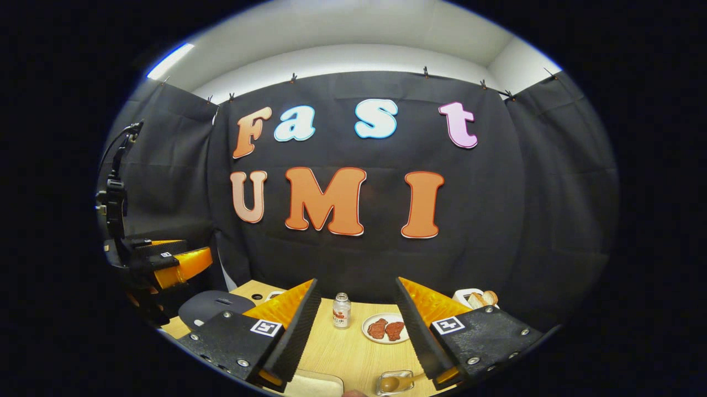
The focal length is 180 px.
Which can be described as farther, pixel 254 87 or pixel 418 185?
pixel 254 87

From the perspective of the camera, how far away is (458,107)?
622 millimetres

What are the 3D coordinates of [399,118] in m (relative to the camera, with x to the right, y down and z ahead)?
(0.190, -0.407, 0.666)

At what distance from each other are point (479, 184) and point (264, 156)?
100.1cm

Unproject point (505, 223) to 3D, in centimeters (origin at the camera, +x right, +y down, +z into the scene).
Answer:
(69.5, 11.3, 59.4)

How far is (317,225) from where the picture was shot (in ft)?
2.413

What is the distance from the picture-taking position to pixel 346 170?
704 millimetres

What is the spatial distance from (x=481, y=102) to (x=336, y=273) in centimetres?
121.9

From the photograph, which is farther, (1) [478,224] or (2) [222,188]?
(2) [222,188]

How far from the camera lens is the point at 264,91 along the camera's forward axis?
2.492ft

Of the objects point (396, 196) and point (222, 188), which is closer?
point (396, 196)

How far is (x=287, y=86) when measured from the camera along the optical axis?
2.429 feet

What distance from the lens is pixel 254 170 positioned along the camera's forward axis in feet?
2.566

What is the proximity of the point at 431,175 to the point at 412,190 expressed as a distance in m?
0.103

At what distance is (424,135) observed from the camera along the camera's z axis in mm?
652

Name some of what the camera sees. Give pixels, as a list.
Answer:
- desk (342, 353)

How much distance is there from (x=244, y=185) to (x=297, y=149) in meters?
0.373

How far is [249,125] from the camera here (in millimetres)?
776
